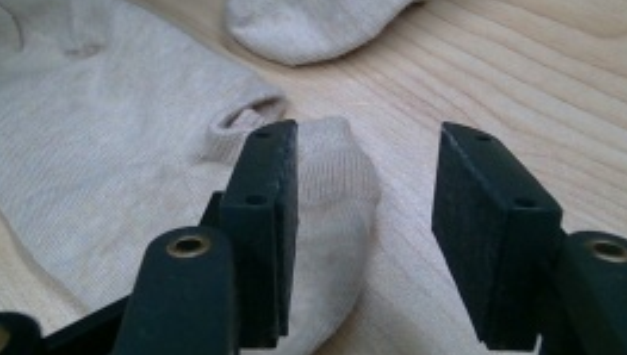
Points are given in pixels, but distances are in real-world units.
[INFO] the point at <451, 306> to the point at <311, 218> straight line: 4.1 cm
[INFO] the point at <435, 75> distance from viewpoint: 17.1 cm
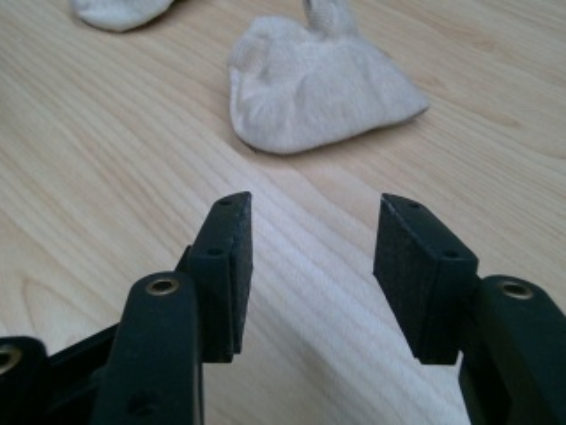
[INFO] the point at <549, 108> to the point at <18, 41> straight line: 30.8 cm
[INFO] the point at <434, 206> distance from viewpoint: 17.4 cm
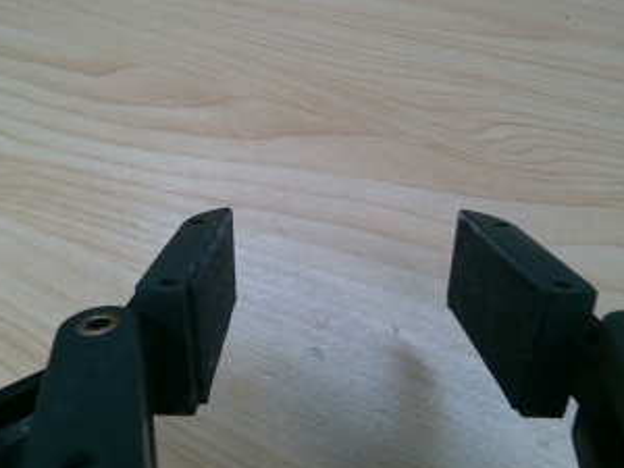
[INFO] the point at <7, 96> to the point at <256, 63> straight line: 10.2 cm
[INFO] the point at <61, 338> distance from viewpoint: 6.2 cm
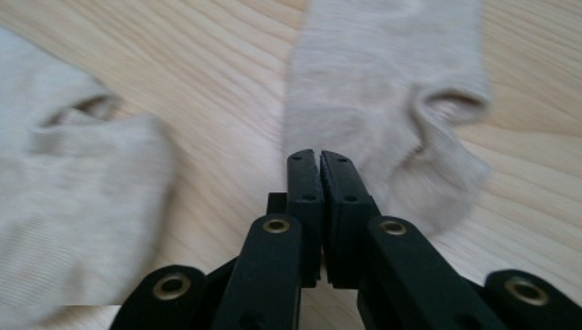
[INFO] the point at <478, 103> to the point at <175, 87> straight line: 13.0 cm
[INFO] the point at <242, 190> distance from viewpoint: 11.6 cm
